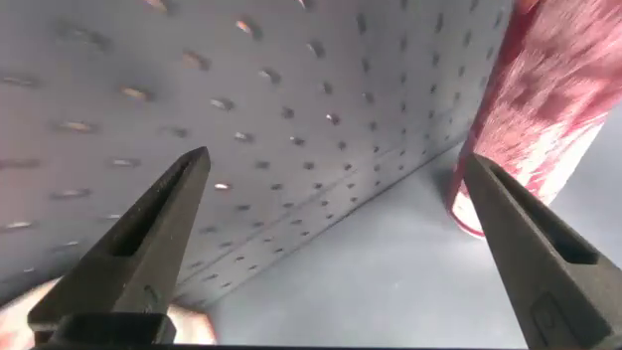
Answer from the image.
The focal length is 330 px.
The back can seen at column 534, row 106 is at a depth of 0.139m.
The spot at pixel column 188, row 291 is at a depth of 0.241m.
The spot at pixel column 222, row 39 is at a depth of 0.132m.
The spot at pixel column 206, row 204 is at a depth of 0.190m.
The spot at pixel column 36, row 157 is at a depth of 0.125m.
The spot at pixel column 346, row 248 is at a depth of 0.276m.
